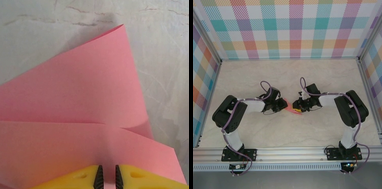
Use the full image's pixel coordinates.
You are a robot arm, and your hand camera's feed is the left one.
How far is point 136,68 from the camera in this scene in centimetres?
9.3

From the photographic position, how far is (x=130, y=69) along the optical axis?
0.089 metres

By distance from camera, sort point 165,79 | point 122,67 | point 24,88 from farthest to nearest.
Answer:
point 165,79
point 122,67
point 24,88

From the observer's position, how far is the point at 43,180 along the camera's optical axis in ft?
0.240

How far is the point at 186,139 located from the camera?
138mm

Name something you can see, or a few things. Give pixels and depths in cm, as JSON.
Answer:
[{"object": "paper", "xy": [74, 103], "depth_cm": 7.5}]

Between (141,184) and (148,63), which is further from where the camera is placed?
(148,63)

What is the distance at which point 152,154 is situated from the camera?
0.371ft

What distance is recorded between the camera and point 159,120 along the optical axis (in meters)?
0.114

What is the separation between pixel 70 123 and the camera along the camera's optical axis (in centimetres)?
7.5

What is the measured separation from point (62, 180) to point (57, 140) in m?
0.015

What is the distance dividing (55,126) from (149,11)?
6.6 cm

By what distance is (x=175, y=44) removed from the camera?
0.354ft

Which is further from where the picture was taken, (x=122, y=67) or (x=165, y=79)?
(x=165, y=79)

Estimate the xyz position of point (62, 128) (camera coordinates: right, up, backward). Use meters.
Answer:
(-0.012, -0.012, -0.073)

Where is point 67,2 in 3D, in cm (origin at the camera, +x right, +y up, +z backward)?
(-0.9, 3.1, -6.8)

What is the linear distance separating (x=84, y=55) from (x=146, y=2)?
0.040m

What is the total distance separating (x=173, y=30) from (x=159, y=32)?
11 millimetres
